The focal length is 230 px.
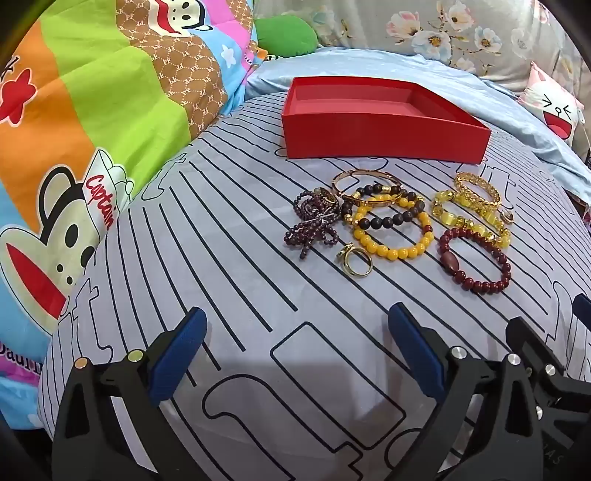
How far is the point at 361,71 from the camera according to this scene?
437mm

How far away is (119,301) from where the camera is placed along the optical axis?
0.133m

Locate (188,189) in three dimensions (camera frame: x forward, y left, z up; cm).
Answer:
(21.0, 10.9, 5.2)

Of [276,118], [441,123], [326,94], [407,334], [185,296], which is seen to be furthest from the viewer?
[326,94]

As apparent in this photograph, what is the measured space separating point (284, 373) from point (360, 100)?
434mm

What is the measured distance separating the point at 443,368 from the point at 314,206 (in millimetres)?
133

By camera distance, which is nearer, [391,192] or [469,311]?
[469,311]

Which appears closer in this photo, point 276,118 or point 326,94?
point 276,118

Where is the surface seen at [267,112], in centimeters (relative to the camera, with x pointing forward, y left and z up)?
(34.0, 4.7, 21.6)

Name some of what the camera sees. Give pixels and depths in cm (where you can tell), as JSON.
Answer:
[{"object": "gold ring", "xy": [357, 261]}, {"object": "dark red bead bracelet", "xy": [477, 261]}, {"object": "gold leaf bangle", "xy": [478, 189]}, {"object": "colourful monkey-print quilt", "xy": [92, 130]}, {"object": "yellow bead bracelet", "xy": [392, 237]}, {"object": "empty red box", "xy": [384, 141], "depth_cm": 19.9}]

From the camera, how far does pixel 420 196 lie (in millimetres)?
162

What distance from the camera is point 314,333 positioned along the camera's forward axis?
4.53 inches

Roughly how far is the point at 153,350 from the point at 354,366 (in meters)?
0.094

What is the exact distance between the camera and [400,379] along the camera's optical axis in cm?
9.2

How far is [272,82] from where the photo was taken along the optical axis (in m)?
0.433

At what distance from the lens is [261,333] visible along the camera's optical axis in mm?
118

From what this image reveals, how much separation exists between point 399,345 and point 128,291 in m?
0.186

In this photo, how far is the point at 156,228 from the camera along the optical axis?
0.179 metres
